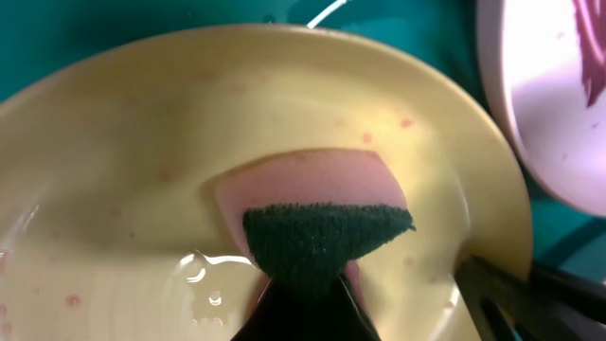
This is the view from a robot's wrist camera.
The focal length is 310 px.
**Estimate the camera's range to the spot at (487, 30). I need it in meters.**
about 0.088 m

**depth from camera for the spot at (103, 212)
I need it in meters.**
about 0.086 m

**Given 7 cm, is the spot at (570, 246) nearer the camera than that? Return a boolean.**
false

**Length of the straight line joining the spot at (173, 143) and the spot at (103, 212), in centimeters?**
about 2.9 cm

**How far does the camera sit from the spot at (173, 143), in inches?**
about 3.3 in

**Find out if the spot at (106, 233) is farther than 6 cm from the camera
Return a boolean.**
true

